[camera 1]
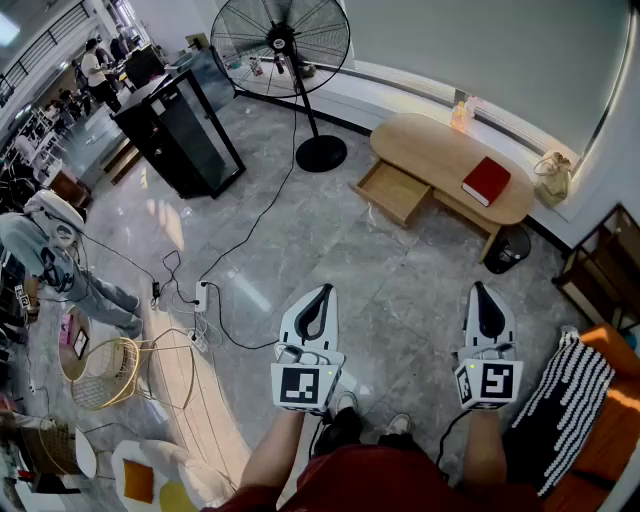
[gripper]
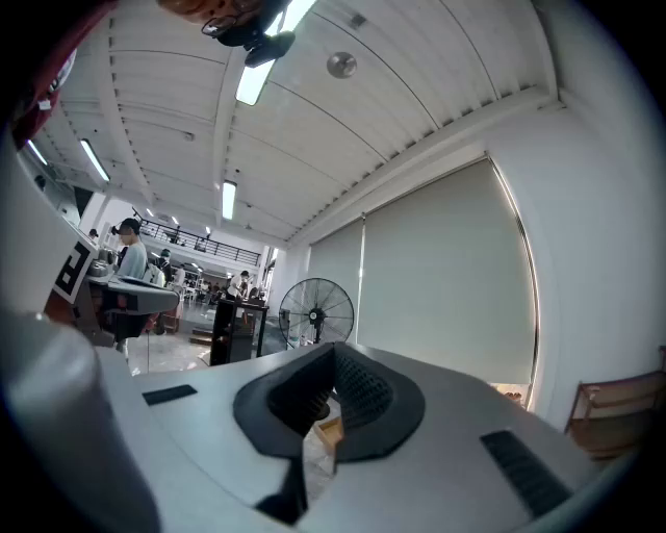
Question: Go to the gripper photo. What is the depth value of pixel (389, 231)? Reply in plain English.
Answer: From where the picture was taken, pixel (389, 231) is about 1.90 meters away.

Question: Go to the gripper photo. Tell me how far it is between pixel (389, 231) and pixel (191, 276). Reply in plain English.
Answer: The distance from pixel (389, 231) to pixel (191, 276) is 6.02 meters.

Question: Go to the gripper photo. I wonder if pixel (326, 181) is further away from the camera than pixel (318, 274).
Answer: Nope.

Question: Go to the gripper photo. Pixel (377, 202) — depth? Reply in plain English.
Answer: The depth at pixel (377, 202) is 2.07 meters.

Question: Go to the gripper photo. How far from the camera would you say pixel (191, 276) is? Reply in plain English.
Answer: Measured from the camera, pixel (191, 276) is 4.22 meters away.

